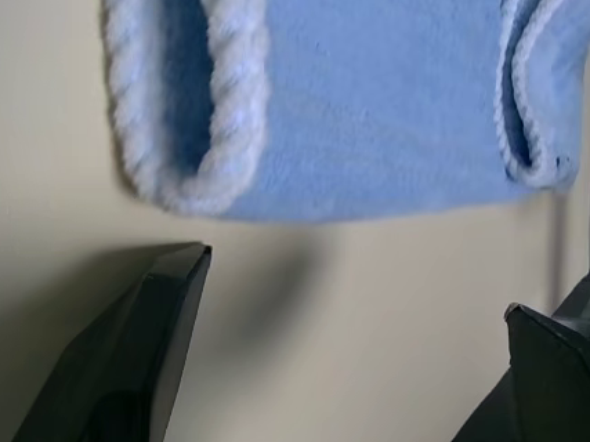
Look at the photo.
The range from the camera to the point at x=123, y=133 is 11.1 centimetres.
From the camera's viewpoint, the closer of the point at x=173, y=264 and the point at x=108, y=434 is the point at x=108, y=434.
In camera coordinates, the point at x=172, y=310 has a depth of 10.0 centimetres.
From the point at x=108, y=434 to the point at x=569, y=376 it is 8.1 centimetres.
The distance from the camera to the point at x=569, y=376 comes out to 9.5 centimetres.
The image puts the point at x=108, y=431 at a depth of 8.6 centimetres.
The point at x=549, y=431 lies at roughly 9.8 centimetres from the camera.
